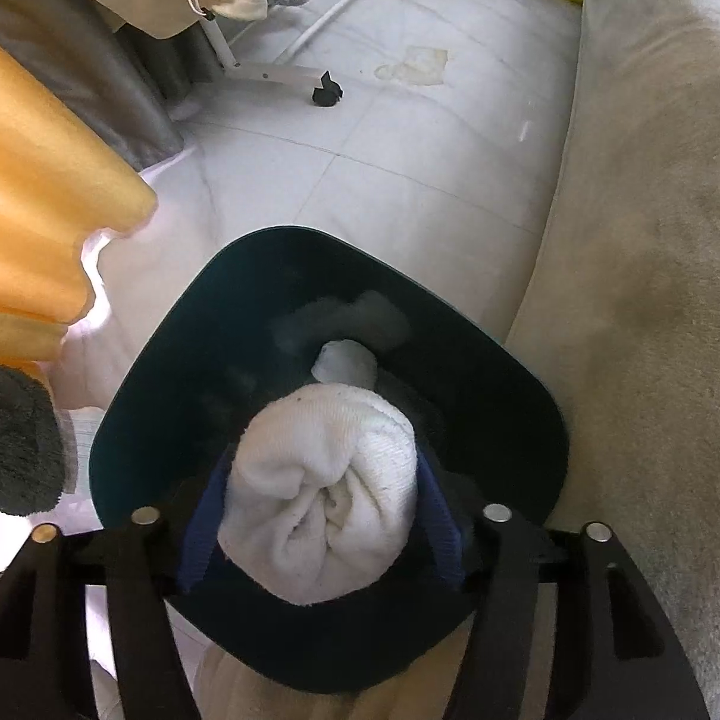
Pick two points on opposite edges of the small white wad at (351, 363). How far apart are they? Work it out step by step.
Real size ≈ 6.7 cm
Opposite edges: (317, 358), (376, 367)
Apparent size = √((376 - 317)² + (367 - 358)²) = 60 px
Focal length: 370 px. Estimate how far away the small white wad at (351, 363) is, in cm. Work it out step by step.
Distance from the camera = focal length × real size / apparent size = 370 × 6.7 / 60 = 41.3 cm
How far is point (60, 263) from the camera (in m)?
0.491
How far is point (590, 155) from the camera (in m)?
0.238
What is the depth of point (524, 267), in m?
0.425
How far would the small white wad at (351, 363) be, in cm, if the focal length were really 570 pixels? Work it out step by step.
Distance from the camera = focal length × real size / apparent size = 570 × 6.7 / 60 = 63.6 cm
